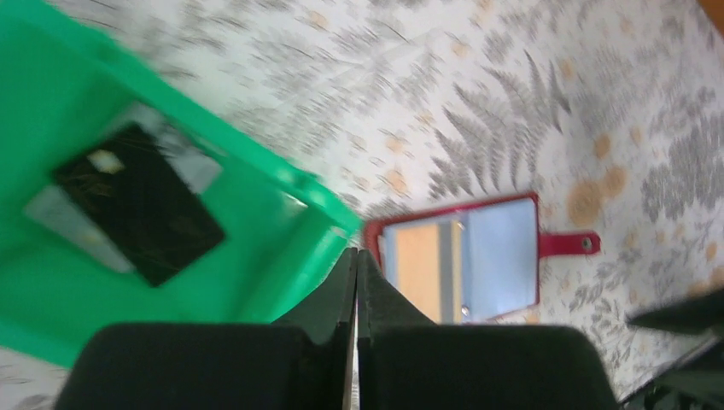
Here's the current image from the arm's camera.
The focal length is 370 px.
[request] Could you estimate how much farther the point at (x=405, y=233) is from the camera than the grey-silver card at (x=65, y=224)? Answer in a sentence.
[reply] Along the depth axis, the point at (x=405, y=233) lies beyond the grey-silver card at (x=65, y=224) by 0.063 m.
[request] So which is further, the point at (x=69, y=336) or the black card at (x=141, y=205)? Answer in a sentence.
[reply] Checking the point at (x=69, y=336) against the black card at (x=141, y=205), the farther from the camera turns out to be the black card at (x=141, y=205).
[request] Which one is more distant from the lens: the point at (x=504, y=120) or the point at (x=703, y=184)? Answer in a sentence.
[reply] Between the point at (x=504, y=120) and the point at (x=703, y=184), the more distant from the lens is the point at (x=703, y=184).
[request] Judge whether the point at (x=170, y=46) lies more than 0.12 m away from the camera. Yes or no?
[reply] Yes.
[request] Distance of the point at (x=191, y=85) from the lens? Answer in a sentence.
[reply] In camera coordinates, the point at (x=191, y=85) has a depth of 0.217 m.
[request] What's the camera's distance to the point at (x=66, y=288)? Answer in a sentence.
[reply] The point at (x=66, y=288) has a depth from the camera of 0.174 m.
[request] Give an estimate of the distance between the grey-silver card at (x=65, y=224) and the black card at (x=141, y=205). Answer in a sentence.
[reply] A string stretched from the grey-silver card at (x=65, y=224) to the black card at (x=141, y=205) would measure 0.039 m.
